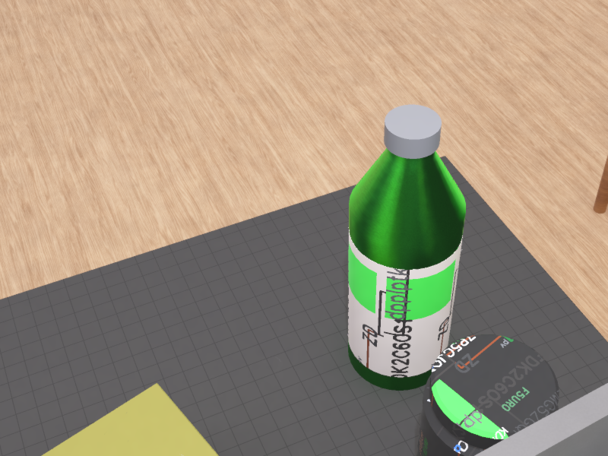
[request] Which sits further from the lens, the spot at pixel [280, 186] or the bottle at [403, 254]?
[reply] It's the spot at pixel [280, 186].
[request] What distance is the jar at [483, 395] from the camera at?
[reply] It's roughly 454mm from the lens.
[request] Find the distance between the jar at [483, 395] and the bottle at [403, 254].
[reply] My estimate is 89mm.
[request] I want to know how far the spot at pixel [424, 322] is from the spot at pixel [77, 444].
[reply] Approximately 213mm.
